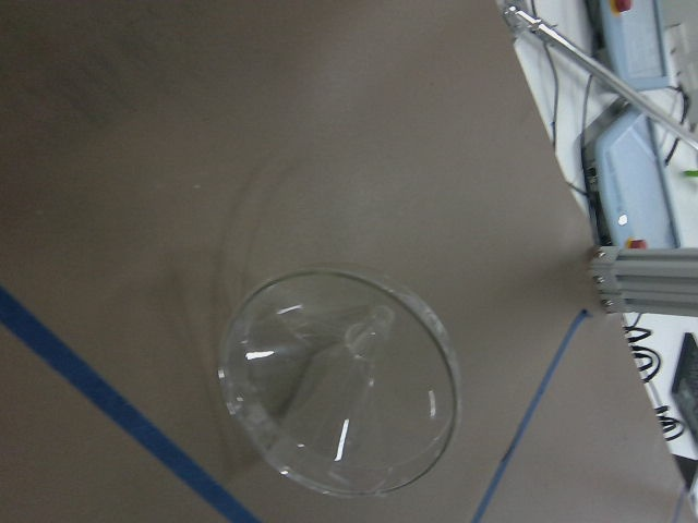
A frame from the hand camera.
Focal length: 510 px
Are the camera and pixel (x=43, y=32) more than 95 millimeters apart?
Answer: yes
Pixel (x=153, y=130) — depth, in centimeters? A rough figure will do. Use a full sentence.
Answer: Seen from the camera, pixel (x=153, y=130) lies at a depth of 23 centimeters.
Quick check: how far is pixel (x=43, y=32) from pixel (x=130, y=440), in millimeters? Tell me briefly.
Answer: Straight-line distance, pixel (x=43, y=32) to pixel (x=130, y=440): 174 millimeters.
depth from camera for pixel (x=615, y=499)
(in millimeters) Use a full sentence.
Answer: The range from the camera to pixel (x=615, y=499) is 550 millimeters.
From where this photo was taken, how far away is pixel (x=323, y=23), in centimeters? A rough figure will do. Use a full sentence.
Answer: Pixel (x=323, y=23) is at a depth of 29 centimeters.
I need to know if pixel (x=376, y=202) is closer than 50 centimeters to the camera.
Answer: yes
